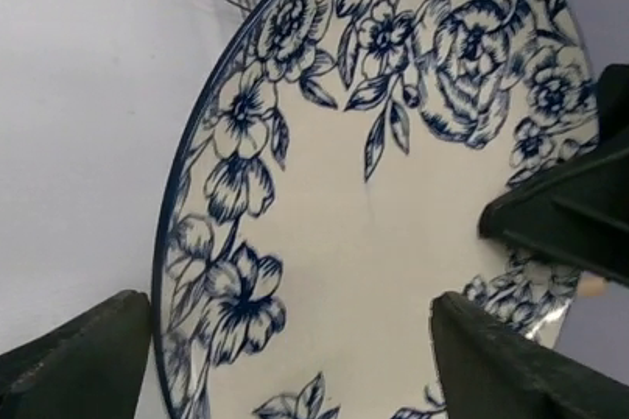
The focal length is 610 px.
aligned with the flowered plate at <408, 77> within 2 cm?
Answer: no
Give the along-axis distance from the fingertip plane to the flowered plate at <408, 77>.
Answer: About 9.4 cm along the axis.
